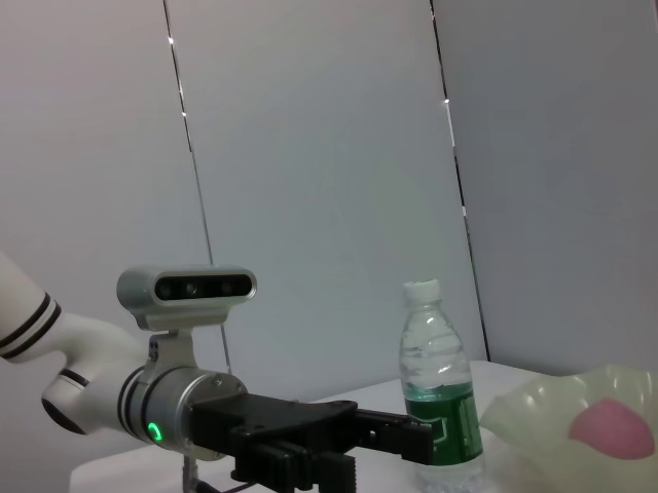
I'm checking: the bottle @ [441, 394] further than 310 mm from the camera? (yes/no) Yes.
Would point [436, 100] be more than 500 mm from the camera in this shot? (yes/no) Yes.
If I'm looking through this camera, how far away is point [276, 231]? 889 mm.
